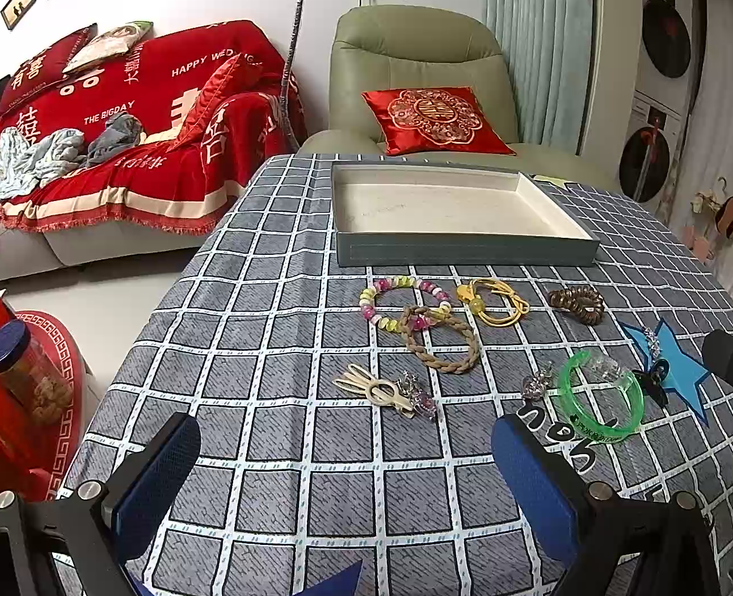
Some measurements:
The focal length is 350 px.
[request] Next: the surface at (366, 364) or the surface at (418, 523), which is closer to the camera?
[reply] The surface at (418, 523)
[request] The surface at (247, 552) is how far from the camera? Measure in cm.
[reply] 13.1 centimeters
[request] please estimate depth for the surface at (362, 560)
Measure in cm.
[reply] 13.2 centimeters
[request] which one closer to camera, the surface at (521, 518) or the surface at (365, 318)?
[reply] The surface at (521, 518)
